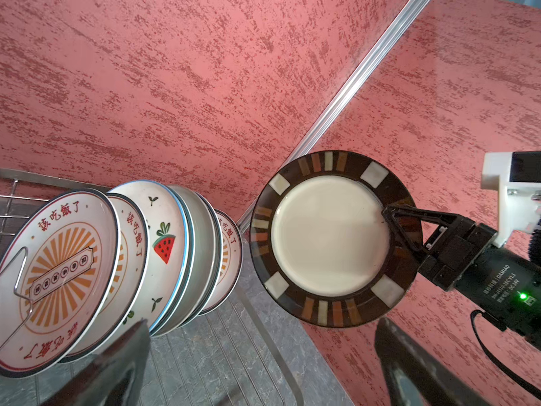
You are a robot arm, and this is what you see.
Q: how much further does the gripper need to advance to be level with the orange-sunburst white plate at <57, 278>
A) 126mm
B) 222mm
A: A)
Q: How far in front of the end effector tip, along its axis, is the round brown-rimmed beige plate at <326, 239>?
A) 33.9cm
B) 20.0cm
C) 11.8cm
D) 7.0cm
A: B)
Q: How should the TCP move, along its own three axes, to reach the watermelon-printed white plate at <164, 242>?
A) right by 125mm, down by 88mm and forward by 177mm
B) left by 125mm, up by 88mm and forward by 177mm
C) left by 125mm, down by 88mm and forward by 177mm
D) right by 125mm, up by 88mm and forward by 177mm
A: C)
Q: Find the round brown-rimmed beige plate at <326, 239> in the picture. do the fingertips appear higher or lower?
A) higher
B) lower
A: B)
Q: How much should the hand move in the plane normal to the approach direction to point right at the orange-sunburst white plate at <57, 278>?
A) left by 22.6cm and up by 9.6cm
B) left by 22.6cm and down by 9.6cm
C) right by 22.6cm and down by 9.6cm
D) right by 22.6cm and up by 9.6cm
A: B)
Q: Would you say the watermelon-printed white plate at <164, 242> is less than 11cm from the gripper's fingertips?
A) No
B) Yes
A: A)
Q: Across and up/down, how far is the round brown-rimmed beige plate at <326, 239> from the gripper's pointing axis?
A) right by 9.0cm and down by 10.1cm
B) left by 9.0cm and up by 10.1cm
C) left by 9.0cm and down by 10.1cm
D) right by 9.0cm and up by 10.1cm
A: A)
